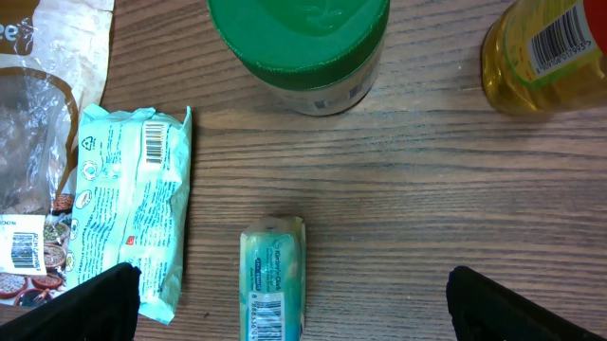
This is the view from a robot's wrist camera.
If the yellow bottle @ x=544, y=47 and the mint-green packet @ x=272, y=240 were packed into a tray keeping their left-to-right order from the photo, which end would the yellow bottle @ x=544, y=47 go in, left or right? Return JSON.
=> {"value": "right"}
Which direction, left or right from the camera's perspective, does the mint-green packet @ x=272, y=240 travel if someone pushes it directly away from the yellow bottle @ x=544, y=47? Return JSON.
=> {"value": "left"}
